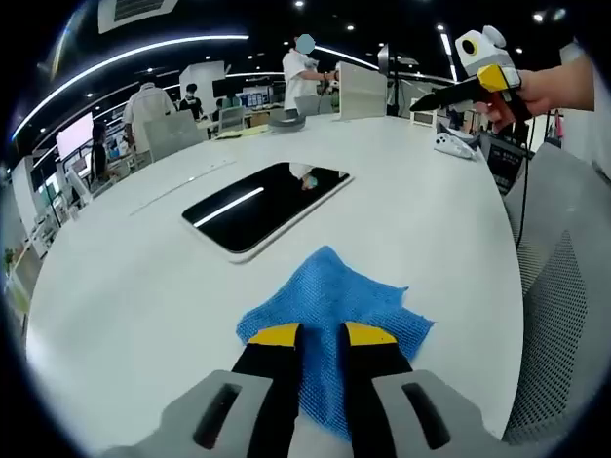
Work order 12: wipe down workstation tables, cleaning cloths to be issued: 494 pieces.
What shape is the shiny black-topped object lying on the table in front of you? It is a rectangle with rounded corners.
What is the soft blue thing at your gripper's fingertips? A cloth.
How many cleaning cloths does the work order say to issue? 494 pieces.
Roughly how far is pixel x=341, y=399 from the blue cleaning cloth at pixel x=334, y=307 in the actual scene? approx 5.9 cm
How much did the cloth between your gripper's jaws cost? I can't tell its price from the photo.
